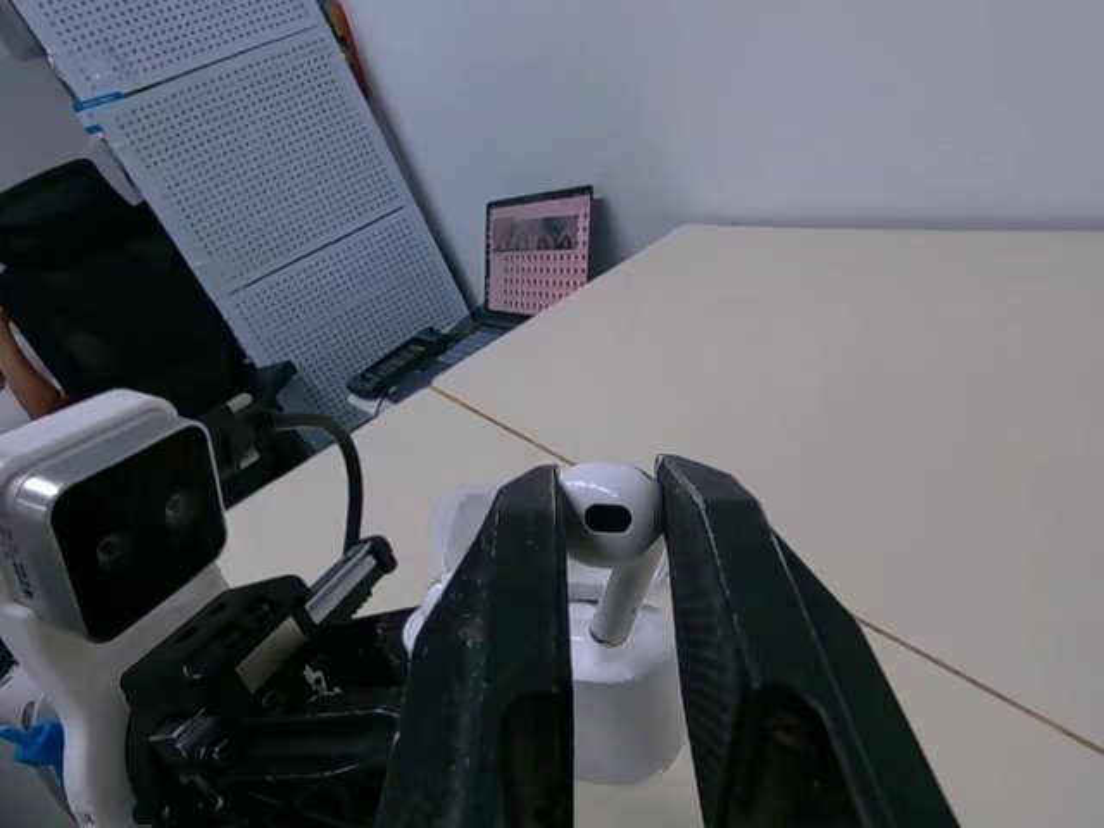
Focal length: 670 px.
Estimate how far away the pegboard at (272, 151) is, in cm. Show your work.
Actual span ≈ 44.5 cm
Endpoints: (166, 227), (359, 90)
Apparent span = √((359 − 166)² + (227 − 90)²) = 237 px
Depth = focal length × actual span / apparent span = 670 × 44.5 / 237 = 125.8 cm
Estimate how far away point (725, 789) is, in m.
0.065
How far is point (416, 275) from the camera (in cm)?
142.6
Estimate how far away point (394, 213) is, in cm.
137.6
